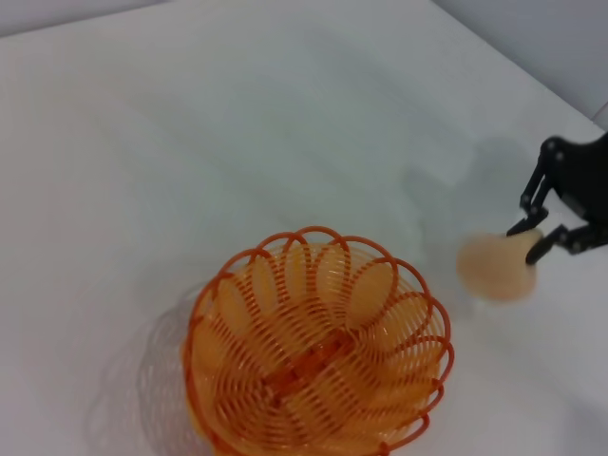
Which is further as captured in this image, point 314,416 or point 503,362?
point 503,362

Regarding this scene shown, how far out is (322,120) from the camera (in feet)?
1.72

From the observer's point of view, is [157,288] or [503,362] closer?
[157,288]

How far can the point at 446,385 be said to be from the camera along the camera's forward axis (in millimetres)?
389

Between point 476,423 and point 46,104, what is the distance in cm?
36.0

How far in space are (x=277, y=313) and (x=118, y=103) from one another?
0.21 metres

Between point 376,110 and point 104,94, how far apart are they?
263 millimetres

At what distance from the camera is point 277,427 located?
30.9cm

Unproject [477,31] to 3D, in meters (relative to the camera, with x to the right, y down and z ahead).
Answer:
(0.245, -0.271, 0.796)

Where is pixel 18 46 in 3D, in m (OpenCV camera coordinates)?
(-0.204, -0.135, 0.428)

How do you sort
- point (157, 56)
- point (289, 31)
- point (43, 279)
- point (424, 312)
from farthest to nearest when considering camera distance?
point (289, 31), point (157, 56), point (424, 312), point (43, 279)

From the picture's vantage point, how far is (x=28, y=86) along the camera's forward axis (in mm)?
406

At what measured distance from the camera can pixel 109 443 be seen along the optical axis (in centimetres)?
28.4

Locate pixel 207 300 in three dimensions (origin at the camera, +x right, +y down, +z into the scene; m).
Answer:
(-0.050, 0.039, 0.321)

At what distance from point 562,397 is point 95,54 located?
1.438ft

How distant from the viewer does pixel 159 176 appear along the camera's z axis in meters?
0.40

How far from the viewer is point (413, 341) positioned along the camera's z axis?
368 mm

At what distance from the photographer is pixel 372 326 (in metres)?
0.37

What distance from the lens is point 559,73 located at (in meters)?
0.76

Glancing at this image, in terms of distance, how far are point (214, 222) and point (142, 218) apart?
49 millimetres

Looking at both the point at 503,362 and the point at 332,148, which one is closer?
the point at 503,362

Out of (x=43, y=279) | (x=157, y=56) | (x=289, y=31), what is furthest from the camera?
(x=289, y=31)
